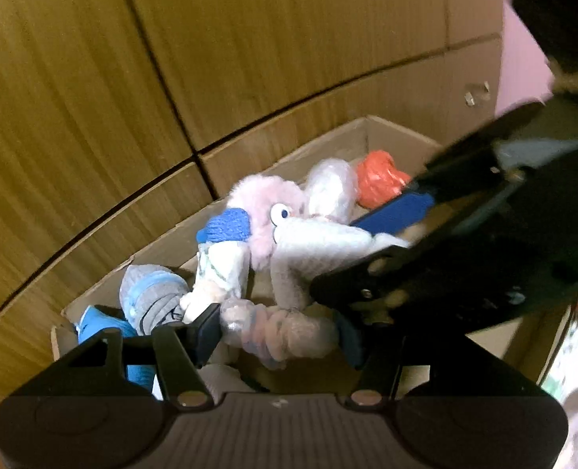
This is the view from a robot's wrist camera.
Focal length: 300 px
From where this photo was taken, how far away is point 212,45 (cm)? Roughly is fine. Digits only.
14
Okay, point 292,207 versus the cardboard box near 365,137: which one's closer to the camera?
point 292,207
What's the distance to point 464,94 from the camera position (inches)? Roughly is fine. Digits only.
15
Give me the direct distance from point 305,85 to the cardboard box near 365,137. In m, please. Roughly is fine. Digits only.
0.08
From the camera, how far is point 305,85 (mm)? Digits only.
200
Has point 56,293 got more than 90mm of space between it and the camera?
yes
